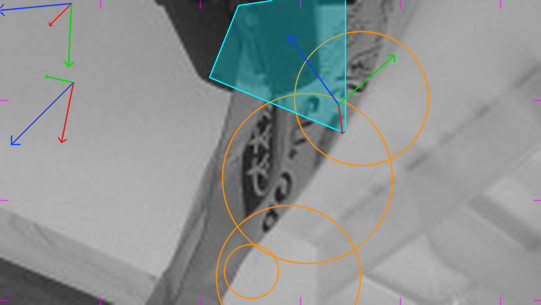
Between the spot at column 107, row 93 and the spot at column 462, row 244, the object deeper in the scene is the spot at column 462, row 244.
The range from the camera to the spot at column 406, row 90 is 31.8 cm.
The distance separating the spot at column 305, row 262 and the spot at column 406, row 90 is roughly 14.0 cm.
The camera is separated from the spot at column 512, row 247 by 40.6 cm.
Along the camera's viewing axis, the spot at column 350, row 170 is 35.4 cm out.
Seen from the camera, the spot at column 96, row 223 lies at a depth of 37.0 cm.
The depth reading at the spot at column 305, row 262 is 40.7 cm.
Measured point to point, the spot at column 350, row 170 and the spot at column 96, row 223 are 14.3 cm apart.
